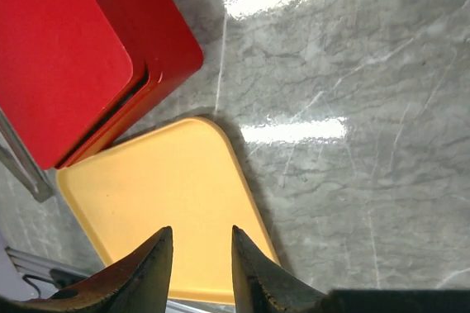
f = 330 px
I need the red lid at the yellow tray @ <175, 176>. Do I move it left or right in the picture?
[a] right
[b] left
[a] right
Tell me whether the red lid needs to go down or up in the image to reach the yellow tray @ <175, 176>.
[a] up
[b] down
[b] down
